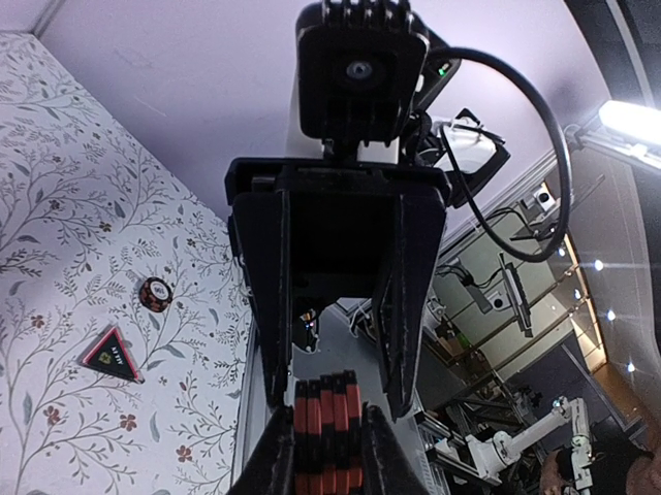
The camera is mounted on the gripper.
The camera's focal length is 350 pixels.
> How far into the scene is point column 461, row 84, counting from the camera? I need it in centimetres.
65.7 centimetres.
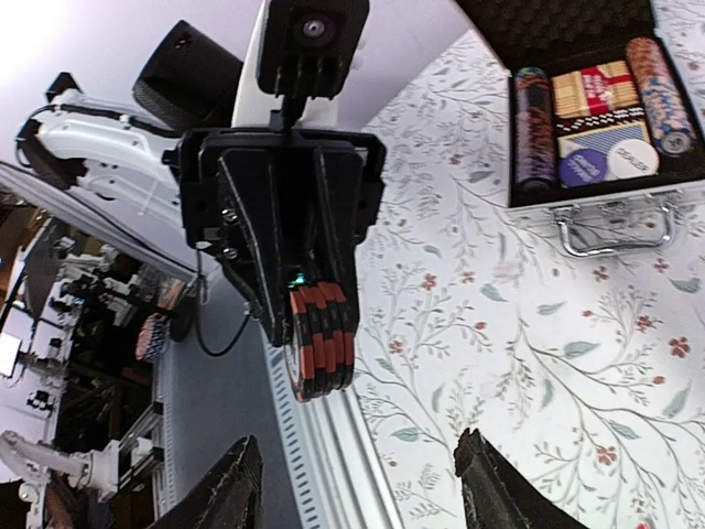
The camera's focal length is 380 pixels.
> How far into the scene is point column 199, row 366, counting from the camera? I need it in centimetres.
66.0 centimetres.
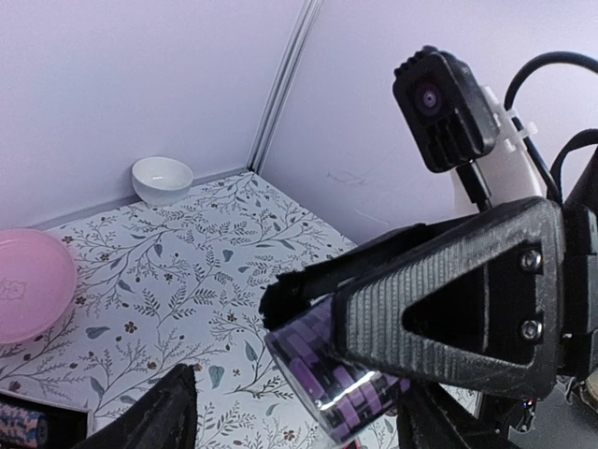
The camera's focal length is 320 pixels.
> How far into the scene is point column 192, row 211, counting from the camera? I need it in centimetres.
59.3 centimetres.
